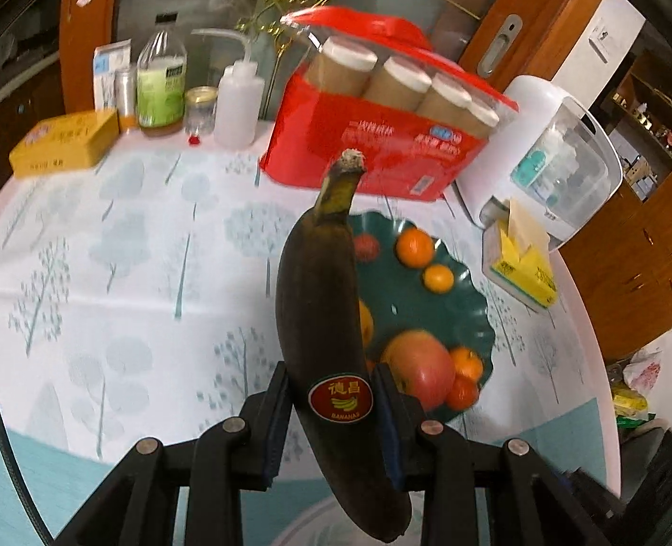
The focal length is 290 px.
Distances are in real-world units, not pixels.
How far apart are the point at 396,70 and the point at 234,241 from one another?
244 millimetres

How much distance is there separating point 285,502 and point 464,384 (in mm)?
176

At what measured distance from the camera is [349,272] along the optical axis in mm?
108

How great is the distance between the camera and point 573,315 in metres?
0.446

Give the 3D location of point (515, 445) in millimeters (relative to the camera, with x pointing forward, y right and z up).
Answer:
(60, 51, -46)

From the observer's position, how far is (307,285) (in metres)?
0.100

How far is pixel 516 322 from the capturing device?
0.361 m

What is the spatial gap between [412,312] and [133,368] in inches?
10.62

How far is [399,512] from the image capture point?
0.281 ft

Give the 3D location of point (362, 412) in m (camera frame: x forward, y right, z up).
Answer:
(0.095, 0.010, -0.049)

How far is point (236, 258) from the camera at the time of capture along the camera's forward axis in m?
0.275

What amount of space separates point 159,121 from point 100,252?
0.731ft

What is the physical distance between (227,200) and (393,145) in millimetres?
201

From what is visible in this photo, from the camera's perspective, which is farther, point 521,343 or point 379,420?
point 521,343

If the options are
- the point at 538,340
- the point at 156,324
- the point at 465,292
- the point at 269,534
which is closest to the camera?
the point at 269,534

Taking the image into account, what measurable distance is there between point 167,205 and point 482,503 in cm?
46.8

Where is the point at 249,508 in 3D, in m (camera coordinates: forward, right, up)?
(0.154, -0.063, -0.169)

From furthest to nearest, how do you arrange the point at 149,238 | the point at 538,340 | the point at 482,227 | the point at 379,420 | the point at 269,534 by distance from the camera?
the point at 482,227, the point at 538,340, the point at 149,238, the point at 269,534, the point at 379,420

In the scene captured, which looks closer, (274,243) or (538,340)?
(274,243)

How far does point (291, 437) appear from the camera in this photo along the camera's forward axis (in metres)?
0.198

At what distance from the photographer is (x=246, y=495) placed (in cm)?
16.0

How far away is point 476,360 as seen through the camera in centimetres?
24.7

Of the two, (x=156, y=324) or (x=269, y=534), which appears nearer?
(x=269, y=534)
